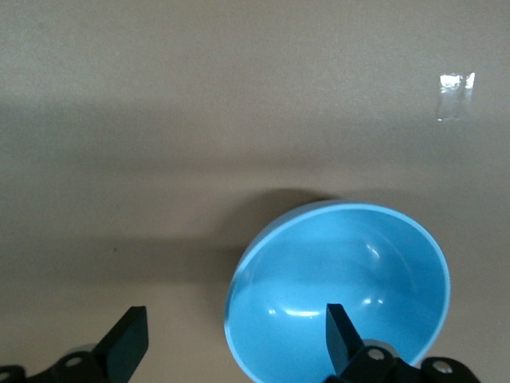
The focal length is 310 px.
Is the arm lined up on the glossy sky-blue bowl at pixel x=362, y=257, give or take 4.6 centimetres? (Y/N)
N
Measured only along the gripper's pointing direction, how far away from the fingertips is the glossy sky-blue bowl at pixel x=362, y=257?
5.4 centimetres
